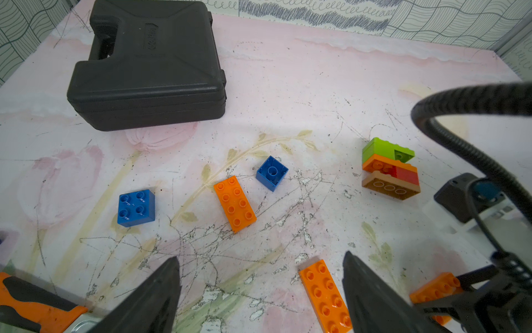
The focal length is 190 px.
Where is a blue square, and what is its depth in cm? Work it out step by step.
Location: (135, 207)
Edge pixels: (132, 192), (138, 224)
Apparent size = √((138 − 132)² + (224 − 192)²) = 33 px
True size ≈ 3.5 cm
Distance = focal length × true size / apparent size = 190 × 3.5 / 33 = 20.2 cm
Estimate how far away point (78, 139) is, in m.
0.26
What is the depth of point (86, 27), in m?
0.38
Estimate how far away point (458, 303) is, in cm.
15.3
